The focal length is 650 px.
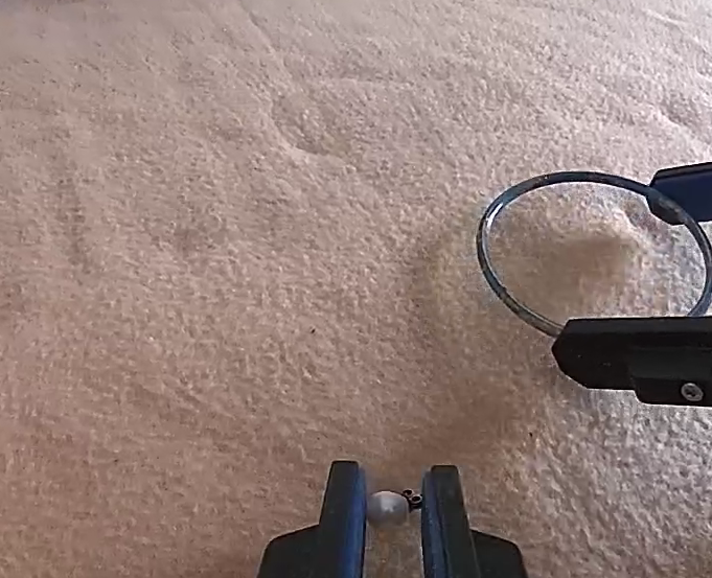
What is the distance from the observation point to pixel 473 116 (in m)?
0.239

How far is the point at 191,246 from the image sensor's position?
19.0 cm

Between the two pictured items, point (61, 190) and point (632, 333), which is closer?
point (632, 333)

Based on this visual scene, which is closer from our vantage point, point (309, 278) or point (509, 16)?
point (309, 278)

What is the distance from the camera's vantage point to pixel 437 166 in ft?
0.709

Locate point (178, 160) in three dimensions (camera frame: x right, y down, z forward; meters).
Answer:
(-0.061, -0.045, 0.215)

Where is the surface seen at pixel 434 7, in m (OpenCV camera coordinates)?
(0.039, -0.147, 0.312)

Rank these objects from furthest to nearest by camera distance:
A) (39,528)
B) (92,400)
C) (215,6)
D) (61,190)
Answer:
(215,6) > (61,190) > (92,400) > (39,528)

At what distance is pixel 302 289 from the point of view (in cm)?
17.6

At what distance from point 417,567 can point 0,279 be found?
0.478 feet

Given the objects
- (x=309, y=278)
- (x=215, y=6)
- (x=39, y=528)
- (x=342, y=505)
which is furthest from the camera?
(x=215, y=6)

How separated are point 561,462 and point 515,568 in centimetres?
6.2

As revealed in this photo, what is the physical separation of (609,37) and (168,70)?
217mm

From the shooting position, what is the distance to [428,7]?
1.024 feet

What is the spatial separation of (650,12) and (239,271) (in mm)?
306

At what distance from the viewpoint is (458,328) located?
169mm

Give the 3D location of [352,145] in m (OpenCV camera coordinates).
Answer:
(-0.001, -0.051, 0.225)

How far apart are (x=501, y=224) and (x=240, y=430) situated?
0.102 meters

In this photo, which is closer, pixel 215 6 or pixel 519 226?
pixel 519 226

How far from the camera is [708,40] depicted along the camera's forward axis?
0.316 meters

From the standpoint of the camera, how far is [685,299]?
17.9cm

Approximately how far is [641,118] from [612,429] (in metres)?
0.159

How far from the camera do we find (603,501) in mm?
136
